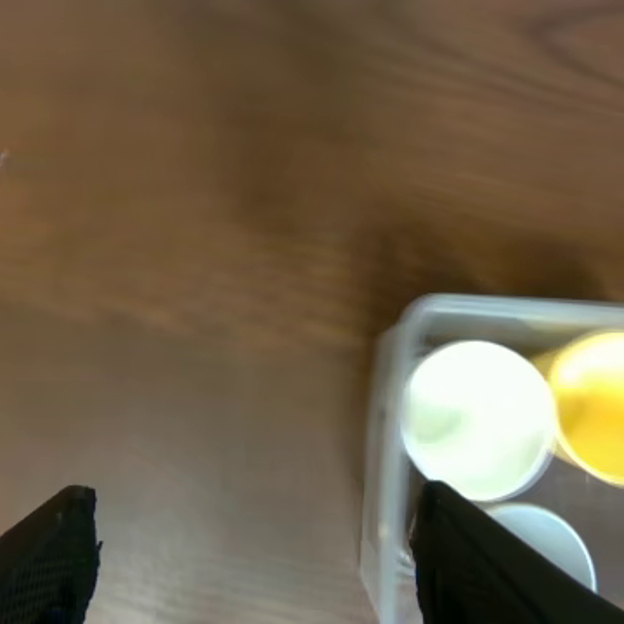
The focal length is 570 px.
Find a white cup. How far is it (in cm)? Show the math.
Position in the image: (479, 425)
Opposite edges: (407, 383), (550, 454)
Size in pixels = √((550 − 407)² + (454 − 383)²) = 160 px
Actual size ≈ 7.9 cm
Distance = focal length × actual size ÷ size in pixels = 570 × 7.9 ÷ 160 = 28.1 cm
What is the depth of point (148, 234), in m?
0.375
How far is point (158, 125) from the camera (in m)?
0.383
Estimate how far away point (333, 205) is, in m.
0.381
